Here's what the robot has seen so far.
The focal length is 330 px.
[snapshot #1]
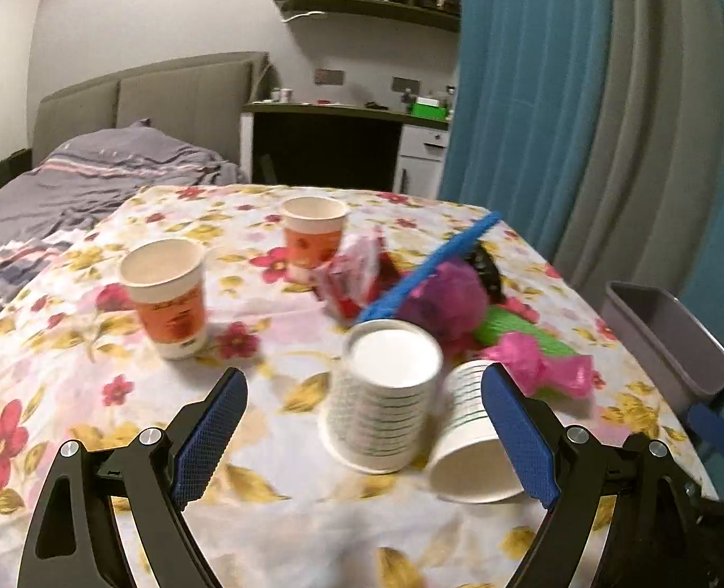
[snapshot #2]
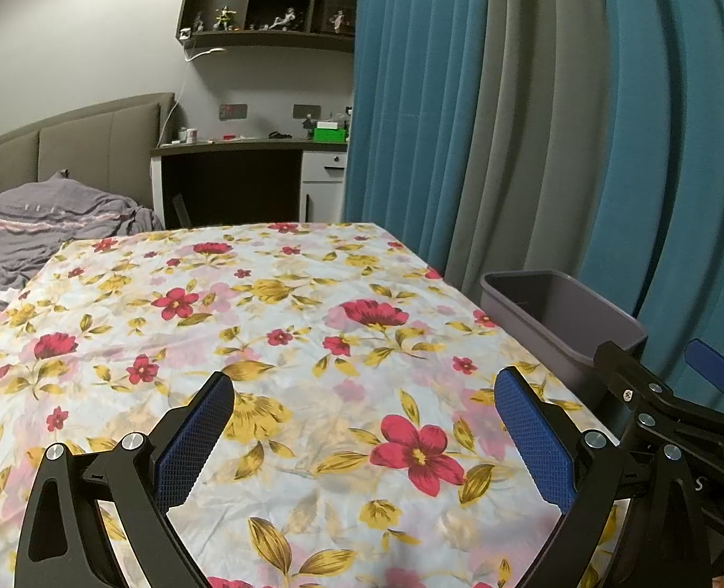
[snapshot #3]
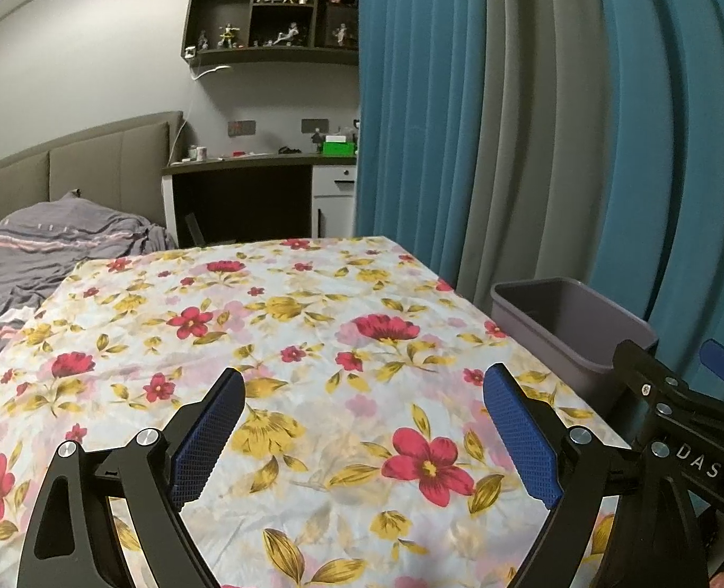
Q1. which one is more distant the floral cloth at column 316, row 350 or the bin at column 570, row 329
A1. The bin

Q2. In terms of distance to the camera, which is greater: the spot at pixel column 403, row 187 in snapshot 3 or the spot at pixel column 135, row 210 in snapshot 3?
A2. The spot at pixel column 135, row 210 in snapshot 3

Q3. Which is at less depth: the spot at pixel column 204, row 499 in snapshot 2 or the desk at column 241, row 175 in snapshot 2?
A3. The spot at pixel column 204, row 499 in snapshot 2

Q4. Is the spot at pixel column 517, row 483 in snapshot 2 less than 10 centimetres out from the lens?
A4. No

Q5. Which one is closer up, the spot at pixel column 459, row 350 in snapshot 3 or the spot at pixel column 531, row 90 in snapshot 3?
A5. The spot at pixel column 459, row 350 in snapshot 3

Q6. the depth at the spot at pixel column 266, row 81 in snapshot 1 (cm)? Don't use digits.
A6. One hundred forty-six centimetres

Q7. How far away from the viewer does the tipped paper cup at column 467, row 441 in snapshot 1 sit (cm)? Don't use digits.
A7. Fourteen centimetres

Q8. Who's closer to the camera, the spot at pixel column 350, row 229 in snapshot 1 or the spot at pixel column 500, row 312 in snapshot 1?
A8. The spot at pixel column 500, row 312 in snapshot 1

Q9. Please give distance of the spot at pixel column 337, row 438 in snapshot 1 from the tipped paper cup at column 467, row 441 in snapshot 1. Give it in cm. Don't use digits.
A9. Eight centimetres

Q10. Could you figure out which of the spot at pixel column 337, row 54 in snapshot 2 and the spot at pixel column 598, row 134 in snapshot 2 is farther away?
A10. The spot at pixel column 337, row 54 in snapshot 2

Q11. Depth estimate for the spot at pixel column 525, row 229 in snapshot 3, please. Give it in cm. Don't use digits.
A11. Fifty-nine centimetres

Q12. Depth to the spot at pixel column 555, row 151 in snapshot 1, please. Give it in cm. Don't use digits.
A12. Sixty centimetres

